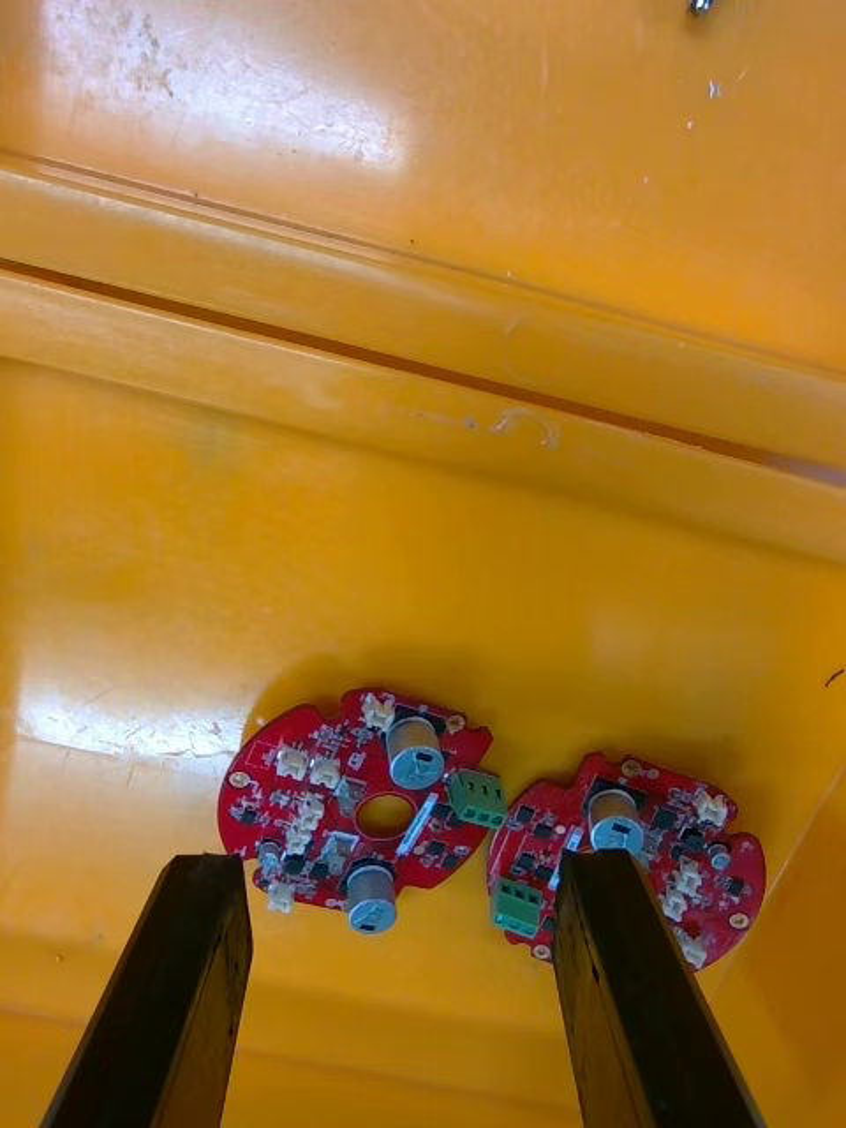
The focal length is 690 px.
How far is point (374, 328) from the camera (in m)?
0.123
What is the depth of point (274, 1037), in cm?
27.8
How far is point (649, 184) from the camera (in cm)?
17.2
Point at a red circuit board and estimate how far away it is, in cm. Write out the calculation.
Pixel: (254, 801)
Edges: (221, 791), (448, 804)
Size in pixels = √((448 - 221)² + (804 - 791)²) = 227 px
Actual size ≈ 7.4 cm
Depth = focal length · actual size / size in pixels = 690 · 7.4 / 227 = 22.5 cm
